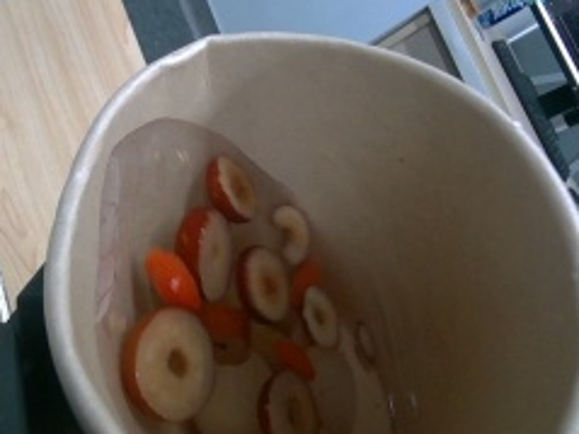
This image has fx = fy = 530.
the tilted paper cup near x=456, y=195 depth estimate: 9.7 cm
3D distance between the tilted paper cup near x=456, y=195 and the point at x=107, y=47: 45.6 cm
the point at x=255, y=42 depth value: 9.6 cm
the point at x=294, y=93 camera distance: 10.8 cm
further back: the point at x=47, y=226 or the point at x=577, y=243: the point at x=47, y=226
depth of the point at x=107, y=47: 47.6 cm
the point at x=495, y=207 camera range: 9.0 cm
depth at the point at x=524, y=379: 7.9 cm
